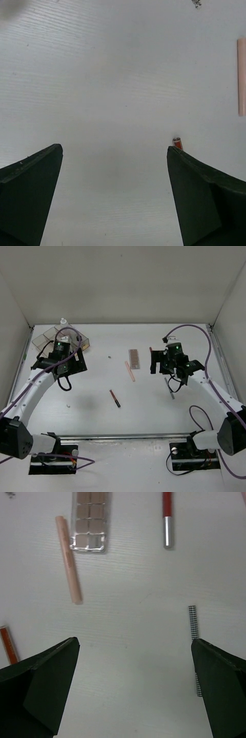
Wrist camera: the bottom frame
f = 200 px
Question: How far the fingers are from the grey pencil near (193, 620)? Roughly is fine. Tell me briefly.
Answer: Distance from the fingertips to the grey pencil near (193, 620): 15cm.

